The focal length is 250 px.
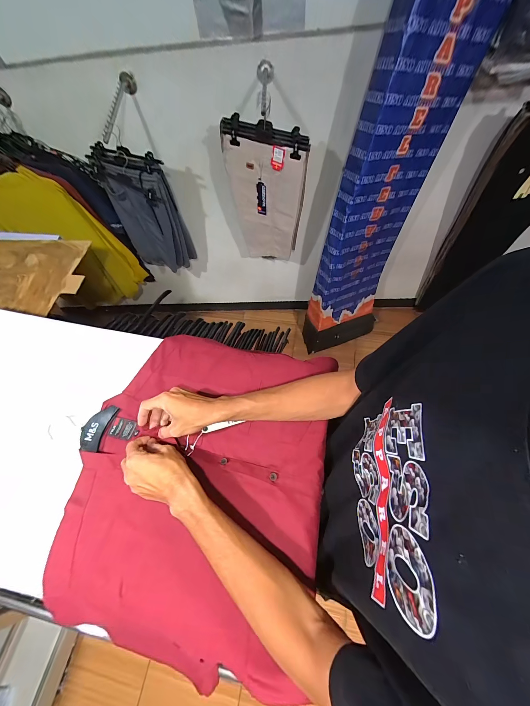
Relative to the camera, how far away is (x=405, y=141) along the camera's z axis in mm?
878

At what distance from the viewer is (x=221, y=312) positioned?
6.084 ft

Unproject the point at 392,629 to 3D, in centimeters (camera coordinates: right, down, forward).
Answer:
(10.1, 22.0, 20.2)

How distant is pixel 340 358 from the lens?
1603mm

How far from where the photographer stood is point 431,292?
1.624 meters

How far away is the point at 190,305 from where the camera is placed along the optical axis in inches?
71.76

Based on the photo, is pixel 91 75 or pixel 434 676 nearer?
pixel 434 676

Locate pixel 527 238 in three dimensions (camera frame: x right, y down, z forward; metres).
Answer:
(1.190, -0.520, 1.151)

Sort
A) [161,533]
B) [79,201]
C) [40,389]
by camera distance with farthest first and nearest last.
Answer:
[79,201] → [40,389] → [161,533]

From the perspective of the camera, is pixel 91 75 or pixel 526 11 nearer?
pixel 526 11

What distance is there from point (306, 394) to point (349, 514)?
177mm

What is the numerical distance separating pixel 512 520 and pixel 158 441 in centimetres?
47.8

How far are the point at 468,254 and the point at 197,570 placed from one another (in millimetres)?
1593

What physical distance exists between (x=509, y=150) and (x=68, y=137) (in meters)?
1.767

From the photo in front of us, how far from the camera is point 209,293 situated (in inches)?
69.16

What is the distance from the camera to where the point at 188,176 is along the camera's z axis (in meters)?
1.182

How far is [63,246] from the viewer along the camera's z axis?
34.98 inches

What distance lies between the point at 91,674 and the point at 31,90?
2364 millimetres

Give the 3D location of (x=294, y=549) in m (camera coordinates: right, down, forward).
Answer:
(0.043, 0.293, 0.378)

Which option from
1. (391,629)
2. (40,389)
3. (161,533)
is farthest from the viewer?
(40,389)

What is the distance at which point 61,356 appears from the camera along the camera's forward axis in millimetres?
602

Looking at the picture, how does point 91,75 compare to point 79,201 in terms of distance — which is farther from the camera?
point 79,201

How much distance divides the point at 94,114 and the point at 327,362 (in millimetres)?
1429
